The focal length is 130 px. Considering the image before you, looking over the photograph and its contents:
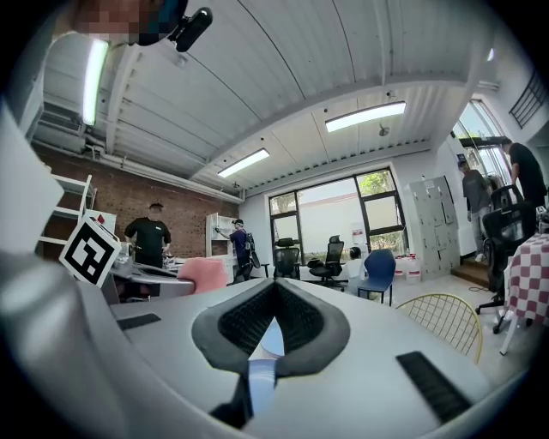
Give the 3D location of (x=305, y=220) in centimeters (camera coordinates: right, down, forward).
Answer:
(79.2, 16.7, 346.7)

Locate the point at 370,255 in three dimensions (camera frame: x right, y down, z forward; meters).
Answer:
(1.300, 0.576, 1.538)

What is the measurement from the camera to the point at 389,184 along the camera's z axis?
249.2 centimetres

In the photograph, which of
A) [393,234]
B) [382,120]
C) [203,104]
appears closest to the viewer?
[203,104]

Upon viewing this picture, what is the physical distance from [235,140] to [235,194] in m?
2.491

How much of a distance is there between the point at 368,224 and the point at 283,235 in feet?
7.420

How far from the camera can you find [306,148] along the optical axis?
249.0cm

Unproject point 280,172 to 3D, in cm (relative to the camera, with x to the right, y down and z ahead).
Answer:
(11.7, -112.8, 340.2)

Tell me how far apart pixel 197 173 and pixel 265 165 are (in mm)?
1583

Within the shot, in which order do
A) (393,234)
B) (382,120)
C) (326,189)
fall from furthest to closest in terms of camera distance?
(326,189) > (393,234) > (382,120)

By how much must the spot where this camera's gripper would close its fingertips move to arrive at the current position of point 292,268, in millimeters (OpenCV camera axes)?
(290, 939, 2159)

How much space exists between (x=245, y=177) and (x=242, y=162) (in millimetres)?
1353

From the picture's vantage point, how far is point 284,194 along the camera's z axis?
395.1 cm

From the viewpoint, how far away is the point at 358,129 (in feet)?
6.169

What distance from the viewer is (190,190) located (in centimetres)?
299.6

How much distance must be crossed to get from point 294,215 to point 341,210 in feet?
4.215

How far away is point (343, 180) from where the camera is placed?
309.5 centimetres

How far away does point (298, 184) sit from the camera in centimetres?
344.1

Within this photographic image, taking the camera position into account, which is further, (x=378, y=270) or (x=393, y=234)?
(x=393, y=234)

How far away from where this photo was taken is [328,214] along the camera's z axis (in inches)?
124.79

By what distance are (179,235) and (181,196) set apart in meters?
0.947

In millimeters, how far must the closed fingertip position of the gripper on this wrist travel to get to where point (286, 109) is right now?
2111

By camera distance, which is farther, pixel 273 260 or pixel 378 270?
pixel 273 260

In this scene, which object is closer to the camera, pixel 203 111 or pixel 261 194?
pixel 203 111

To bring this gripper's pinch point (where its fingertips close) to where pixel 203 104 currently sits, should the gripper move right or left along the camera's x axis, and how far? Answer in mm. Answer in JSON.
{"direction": "left", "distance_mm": 979}

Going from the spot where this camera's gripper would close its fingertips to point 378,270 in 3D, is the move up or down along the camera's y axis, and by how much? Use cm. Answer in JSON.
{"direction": "down", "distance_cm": 68.0}

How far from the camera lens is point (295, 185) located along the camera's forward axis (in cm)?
348.1
